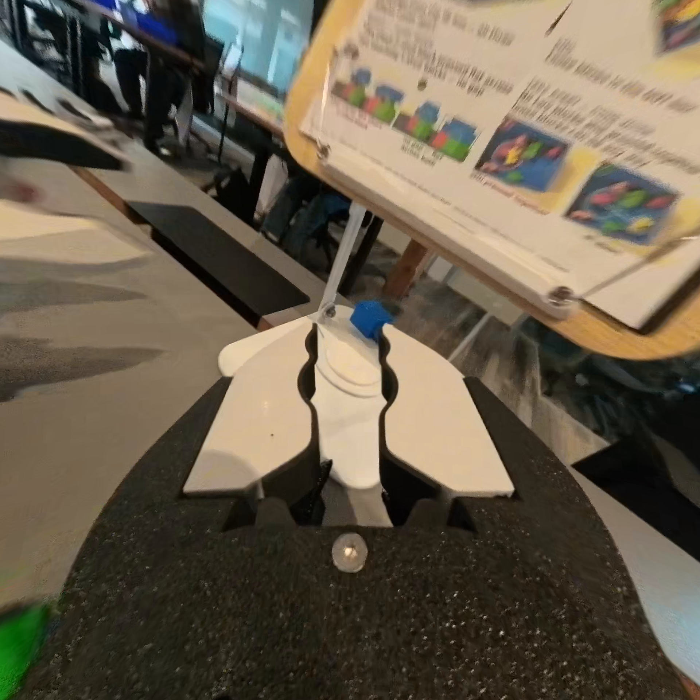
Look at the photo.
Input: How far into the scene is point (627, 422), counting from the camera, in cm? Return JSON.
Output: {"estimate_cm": 238}
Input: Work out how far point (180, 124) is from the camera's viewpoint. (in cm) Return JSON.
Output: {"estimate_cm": 267}
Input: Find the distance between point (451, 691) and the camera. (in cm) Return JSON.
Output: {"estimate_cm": 4}
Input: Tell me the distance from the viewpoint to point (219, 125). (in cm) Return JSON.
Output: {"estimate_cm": 441}
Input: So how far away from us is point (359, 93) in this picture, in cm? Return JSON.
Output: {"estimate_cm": 22}
